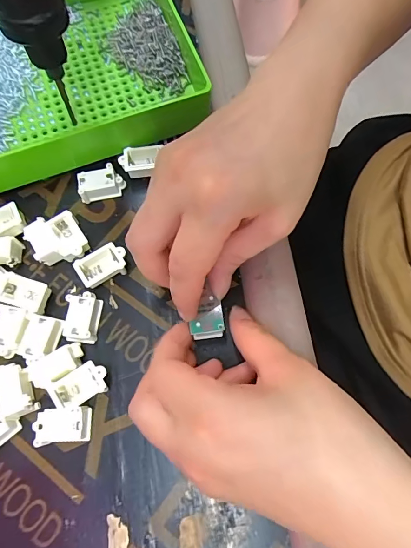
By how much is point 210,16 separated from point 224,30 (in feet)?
0.07

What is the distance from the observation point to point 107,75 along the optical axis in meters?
0.27

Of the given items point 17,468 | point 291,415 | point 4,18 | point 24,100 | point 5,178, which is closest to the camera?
point 291,415

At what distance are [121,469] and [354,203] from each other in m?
0.26

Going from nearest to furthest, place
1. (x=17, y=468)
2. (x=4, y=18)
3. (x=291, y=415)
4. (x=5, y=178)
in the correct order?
(x=291, y=415), (x=4, y=18), (x=17, y=468), (x=5, y=178)

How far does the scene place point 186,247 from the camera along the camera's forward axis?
0.548 feet

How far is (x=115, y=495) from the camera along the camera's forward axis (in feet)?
0.64

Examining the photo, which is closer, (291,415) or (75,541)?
(291,415)

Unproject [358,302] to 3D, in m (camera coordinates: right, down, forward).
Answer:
(0.121, 0.022, 0.292)

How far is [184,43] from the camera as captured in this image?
0.26 meters

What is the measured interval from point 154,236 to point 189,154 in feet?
0.13

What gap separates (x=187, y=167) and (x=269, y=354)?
9.3 cm

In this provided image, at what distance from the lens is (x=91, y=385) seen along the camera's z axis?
20.1cm

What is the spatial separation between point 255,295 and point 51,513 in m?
0.16

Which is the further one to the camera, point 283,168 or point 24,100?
point 24,100

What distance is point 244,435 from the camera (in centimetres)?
14.4

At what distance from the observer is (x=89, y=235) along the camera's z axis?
24.4cm

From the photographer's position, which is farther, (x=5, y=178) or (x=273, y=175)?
(x=5, y=178)

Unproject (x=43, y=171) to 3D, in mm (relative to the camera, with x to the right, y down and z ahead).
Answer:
(-105, -67, 241)

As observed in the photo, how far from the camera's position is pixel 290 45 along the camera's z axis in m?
0.20

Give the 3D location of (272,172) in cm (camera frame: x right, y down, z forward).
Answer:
(2.9, -4.4, 16.2)

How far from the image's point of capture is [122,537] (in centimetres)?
18.8
